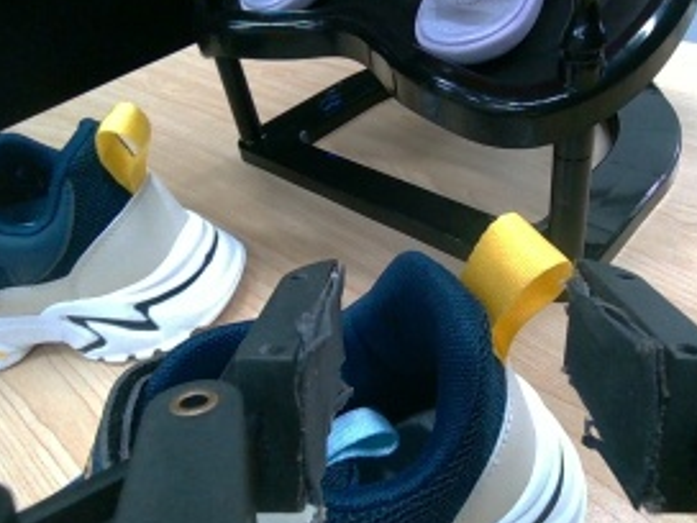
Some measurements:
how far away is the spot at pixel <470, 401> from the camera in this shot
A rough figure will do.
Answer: 5 in
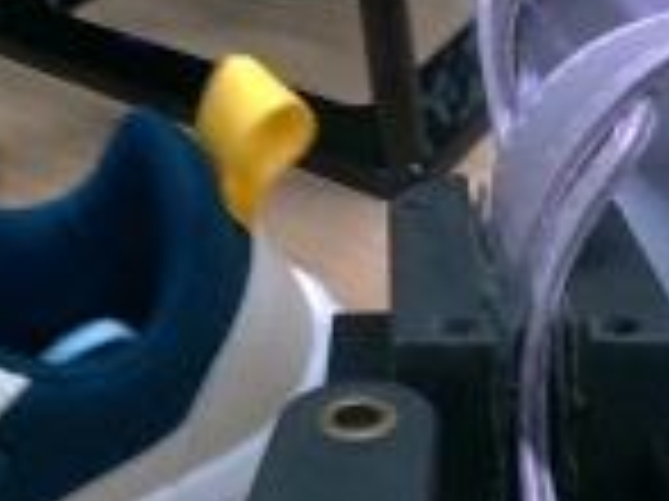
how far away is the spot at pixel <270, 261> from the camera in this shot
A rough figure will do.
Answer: 9 in
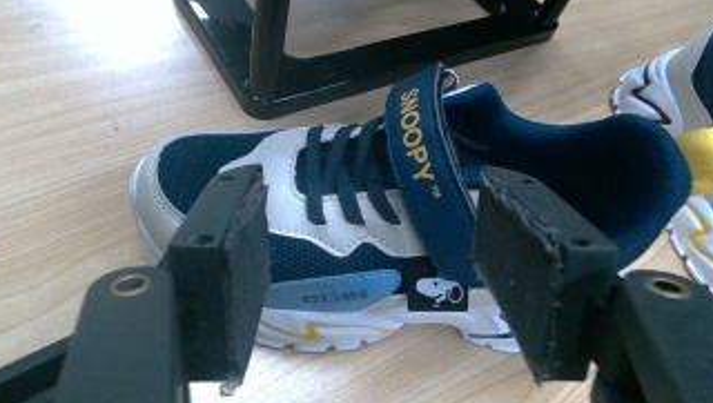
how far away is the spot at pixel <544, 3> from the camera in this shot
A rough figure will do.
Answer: 15 in
